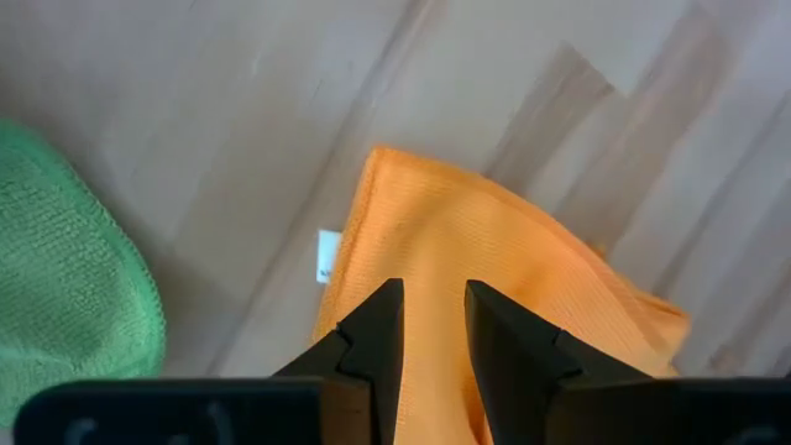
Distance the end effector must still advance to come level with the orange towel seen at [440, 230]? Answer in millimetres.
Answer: Close to 44 mm.
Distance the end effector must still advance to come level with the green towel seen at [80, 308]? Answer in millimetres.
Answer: Close to 8 mm.
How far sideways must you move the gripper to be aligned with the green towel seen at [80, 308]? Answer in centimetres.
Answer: Should be 10.7 cm to the left.
